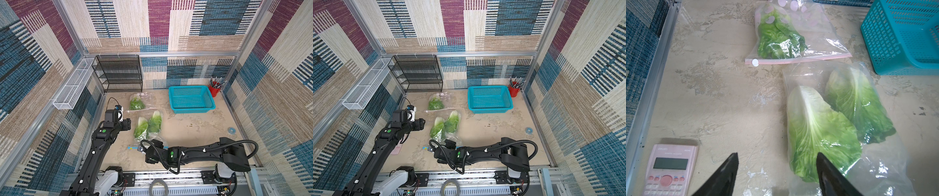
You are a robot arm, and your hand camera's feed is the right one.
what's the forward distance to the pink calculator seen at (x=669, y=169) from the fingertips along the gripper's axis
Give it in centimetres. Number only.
6.8
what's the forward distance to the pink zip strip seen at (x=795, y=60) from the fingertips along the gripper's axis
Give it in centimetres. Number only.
20.9
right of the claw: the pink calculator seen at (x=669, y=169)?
no
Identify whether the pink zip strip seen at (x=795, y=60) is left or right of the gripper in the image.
right
